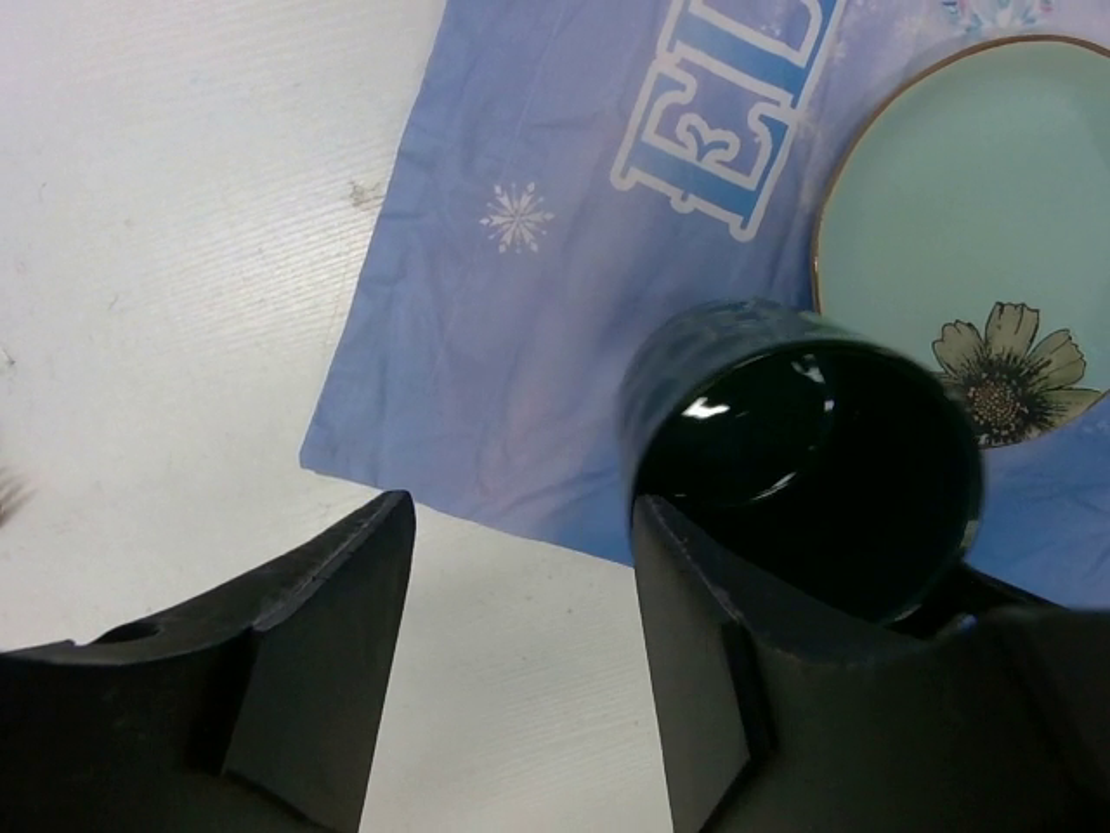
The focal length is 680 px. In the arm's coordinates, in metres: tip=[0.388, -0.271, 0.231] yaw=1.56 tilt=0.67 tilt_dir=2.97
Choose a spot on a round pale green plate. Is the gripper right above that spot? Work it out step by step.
Round pale green plate: pixel (961, 238)
Spot straight below the gripper: (486, 374)
Error right in the image ≈ 0.241 m
Error up in the image ≈ 0.071 m
Image right, in the arm's axes = (cos(yaw), sin(yaw)) = (cos(1.56), sin(1.56)) = (0.011, 1.000)
Image up, in the arm's axes = (-sin(yaw), cos(yaw)) = (-1.000, 0.011)
Move = error right × image right + error up × image up = 0.241 × (0.011, 1.000) + 0.071 × (-1.000, 0.011) = (-0.068, 0.242) m
Goal = tip + move = (0.388, -0.271) + (-0.068, 0.242) = (0.320, -0.029) m
Length of the move = √((-0.068)² + 0.242²) = 0.251 m
Lined up (within 0.02 m)? 0.251 ≥ 0.02, so no
